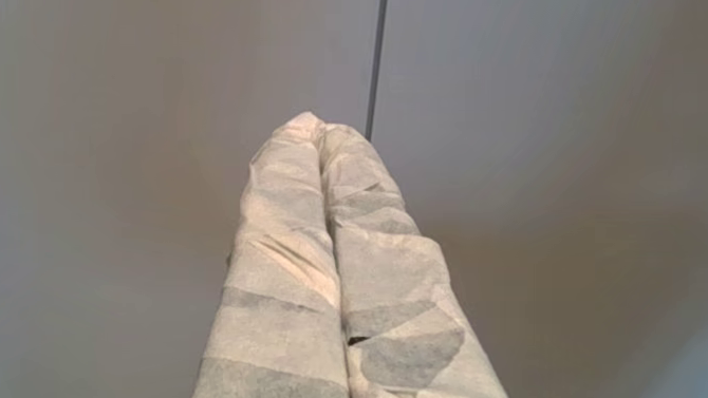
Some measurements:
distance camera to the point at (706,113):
19 inches
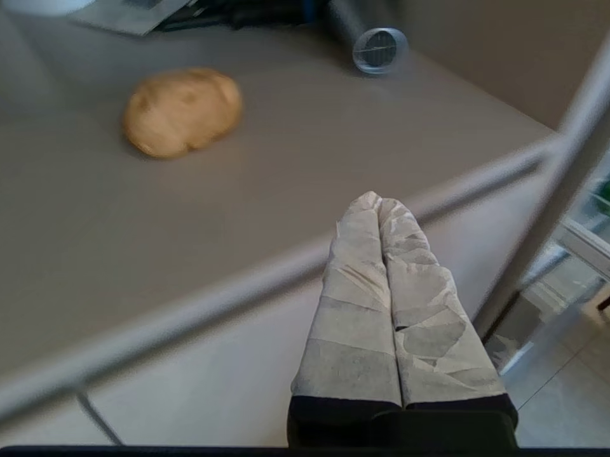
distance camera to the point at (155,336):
10 inches
